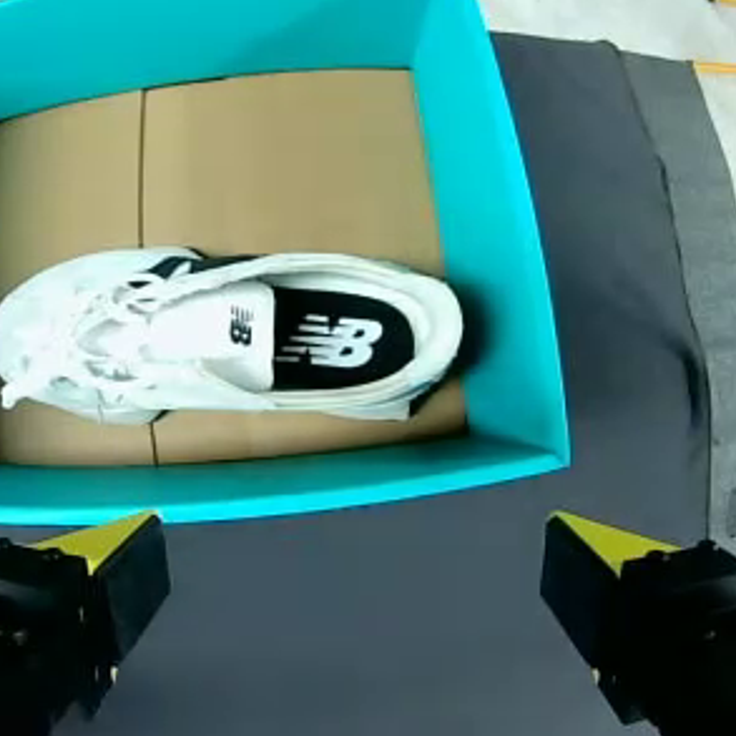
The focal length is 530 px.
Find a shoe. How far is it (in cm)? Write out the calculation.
Pixel: (114, 337)
Edge pixels: (224, 259), (224, 408)
Apparent size = 408 - 259 = 149 px
Actual size ~ 7.3 cm
Distance = focal length * actual size / apparent size = 530 * 7.3 / 149 = 26.0 cm
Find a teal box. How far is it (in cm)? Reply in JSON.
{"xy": [350, 1], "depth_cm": 29.4}
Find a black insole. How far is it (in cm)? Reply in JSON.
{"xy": [337, 340], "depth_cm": 30.2}
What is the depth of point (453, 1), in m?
0.261
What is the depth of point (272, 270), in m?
0.261
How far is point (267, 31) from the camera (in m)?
0.315
